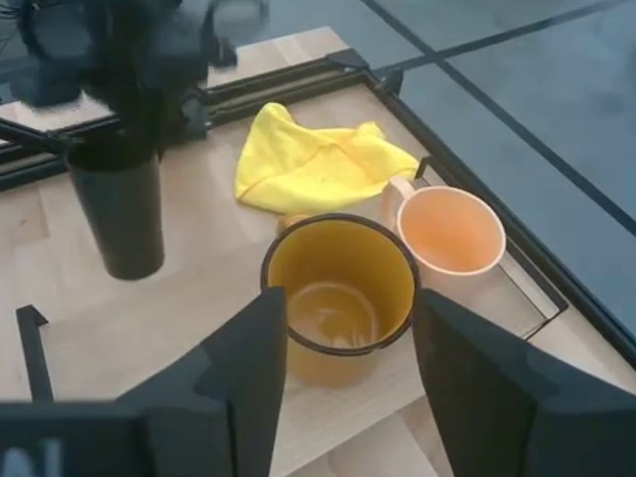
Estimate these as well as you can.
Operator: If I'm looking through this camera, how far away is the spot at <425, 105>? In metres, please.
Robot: I'd estimate 2.399 metres.
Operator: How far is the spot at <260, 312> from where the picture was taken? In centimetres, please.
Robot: 8.8 centimetres.
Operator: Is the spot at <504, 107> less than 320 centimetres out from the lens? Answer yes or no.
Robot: yes
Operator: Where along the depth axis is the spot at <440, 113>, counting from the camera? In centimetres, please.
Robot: I'd say 235.9 centimetres.
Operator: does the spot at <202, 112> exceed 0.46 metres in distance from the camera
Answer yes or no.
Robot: yes
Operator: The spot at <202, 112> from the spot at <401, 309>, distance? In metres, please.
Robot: The distance is about 0.544 metres.
